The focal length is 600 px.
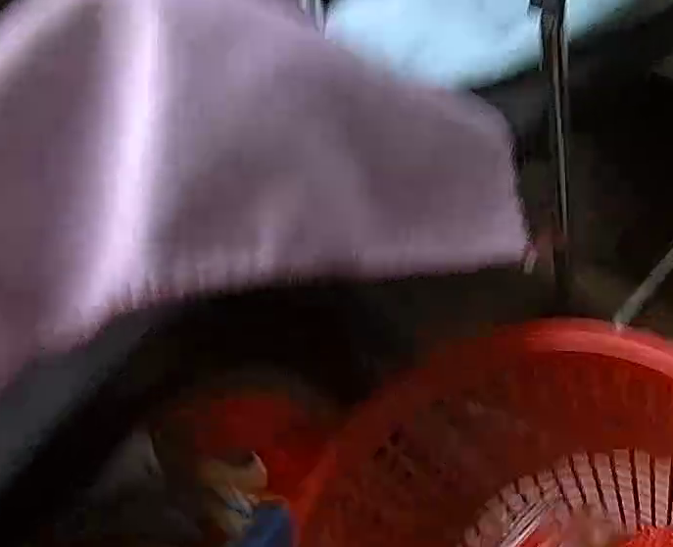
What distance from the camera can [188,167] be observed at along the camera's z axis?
0.539ft

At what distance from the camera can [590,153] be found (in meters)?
1.095

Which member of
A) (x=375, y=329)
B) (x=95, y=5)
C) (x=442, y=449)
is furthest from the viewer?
(x=375, y=329)

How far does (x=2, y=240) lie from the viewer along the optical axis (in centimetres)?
18.1

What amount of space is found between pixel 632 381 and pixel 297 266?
14.1cm

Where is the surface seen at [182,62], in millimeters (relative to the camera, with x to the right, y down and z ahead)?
(-48, -61, 166)

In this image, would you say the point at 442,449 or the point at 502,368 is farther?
the point at 442,449

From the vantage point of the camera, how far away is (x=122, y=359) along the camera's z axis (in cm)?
24.1

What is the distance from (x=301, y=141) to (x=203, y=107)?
0.107 ft

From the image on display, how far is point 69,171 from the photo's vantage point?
6.93 inches

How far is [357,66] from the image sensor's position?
0.643ft

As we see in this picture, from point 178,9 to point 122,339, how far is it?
13.2cm

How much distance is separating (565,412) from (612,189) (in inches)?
34.56

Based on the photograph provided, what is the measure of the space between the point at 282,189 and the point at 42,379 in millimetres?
147

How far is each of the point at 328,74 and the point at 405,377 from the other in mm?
135

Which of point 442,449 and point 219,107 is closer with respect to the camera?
point 219,107

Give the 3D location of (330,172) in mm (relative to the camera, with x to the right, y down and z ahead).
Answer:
(-3, -31, 187)

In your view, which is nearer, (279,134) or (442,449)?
(279,134)

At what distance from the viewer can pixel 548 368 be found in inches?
9.50

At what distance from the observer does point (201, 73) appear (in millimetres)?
167

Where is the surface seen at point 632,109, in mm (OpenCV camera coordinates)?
(582, -354, 1098)

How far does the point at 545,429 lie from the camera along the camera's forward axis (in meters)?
0.269

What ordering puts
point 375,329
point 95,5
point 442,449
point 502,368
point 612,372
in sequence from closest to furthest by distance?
1. point 95,5
2. point 612,372
3. point 502,368
4. point 442,449
5. point 375,329
